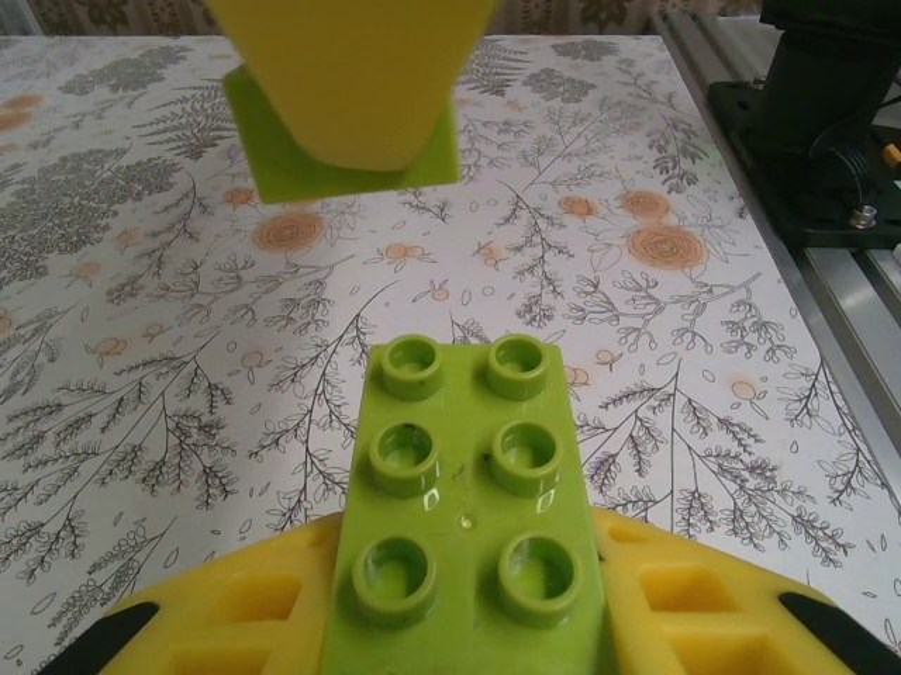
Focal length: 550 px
so is the lime six-stud brick @ <465, 464> more than 50 mm from the fingertips in a straight line or what? Reply YES or NO.
NO.
Would carrying the metal rail @ <845, 324> to the lime six-stud brick @ <465, 464> move it farther from the camera or closer to the camera?
Closer.
Which sideways direction is away from the metal rail @ <845, 324> for the gripper, left or right?
Left.
Up or down in the image: which way must the lime six-stud brick @ <465, 464> move to reach the metal rail @ <845, 324>?
Up.
